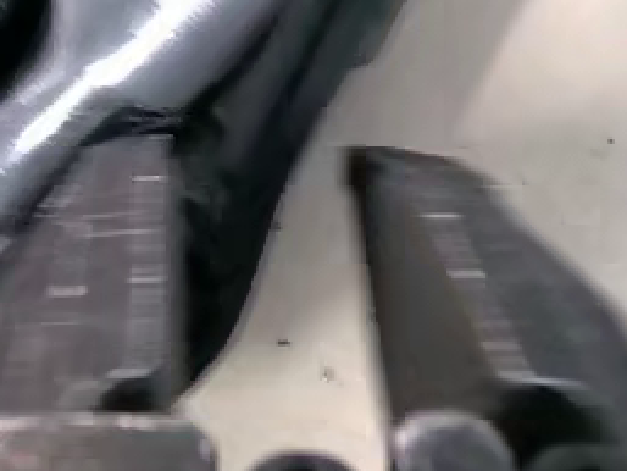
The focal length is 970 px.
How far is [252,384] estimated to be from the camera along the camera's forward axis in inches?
4.95

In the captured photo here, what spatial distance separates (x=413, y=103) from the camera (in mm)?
122

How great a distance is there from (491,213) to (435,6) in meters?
0.036

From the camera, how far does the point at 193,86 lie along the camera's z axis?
0.104 m

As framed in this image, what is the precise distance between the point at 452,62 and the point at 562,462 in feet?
0.217

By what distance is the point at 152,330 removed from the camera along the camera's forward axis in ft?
0.226

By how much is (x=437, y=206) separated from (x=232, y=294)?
1.21 inches

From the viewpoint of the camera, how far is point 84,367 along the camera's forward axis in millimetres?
67

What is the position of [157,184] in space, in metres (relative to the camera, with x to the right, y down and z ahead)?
(-0.016, -0.005, 0.095)

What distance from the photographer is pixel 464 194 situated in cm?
10.1

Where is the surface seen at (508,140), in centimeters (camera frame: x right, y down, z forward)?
(2.4, -1.2, 12.1)

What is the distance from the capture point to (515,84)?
120 millimetres

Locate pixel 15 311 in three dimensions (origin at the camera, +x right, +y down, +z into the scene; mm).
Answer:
(-22, 6, 71)

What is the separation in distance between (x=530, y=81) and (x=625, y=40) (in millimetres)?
12

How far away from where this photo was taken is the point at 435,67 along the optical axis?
0.121 meters

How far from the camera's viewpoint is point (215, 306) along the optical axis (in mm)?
116
